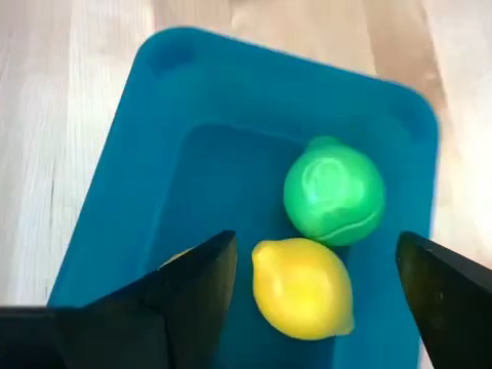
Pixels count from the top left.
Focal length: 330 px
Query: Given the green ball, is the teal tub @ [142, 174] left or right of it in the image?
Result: left
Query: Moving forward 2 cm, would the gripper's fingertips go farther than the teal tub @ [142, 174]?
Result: Nope.
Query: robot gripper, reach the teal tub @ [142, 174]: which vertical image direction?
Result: up
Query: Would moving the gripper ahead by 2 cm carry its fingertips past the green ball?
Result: Nope.
